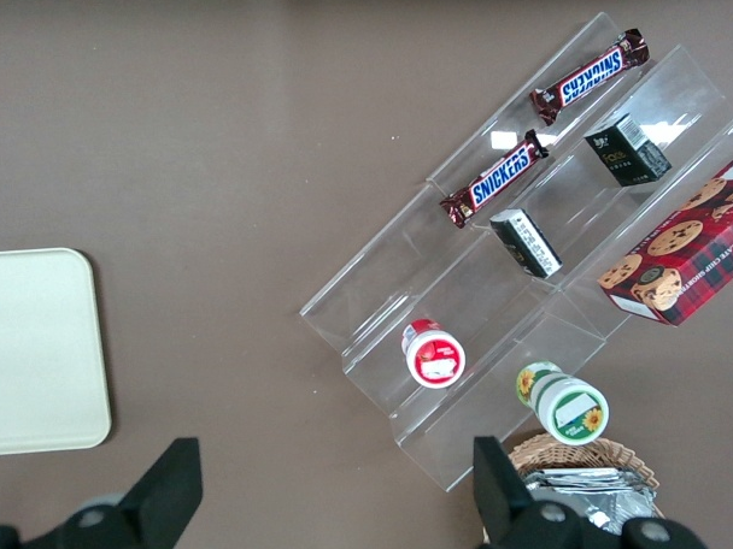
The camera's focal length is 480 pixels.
The spot at (433, 539) is it farther from camera than the spot at (494, 428)? (Y/N)
Answer:
Y.
At what distance from the camera does the spot at (65, 271) appear (centimetres)? Leave out the unit.
Answer:
59.5
How far off is the spot at (138, 237) from the spot at (433, 539) (centimetres)? Leave out the unit.
Answer:
55.9
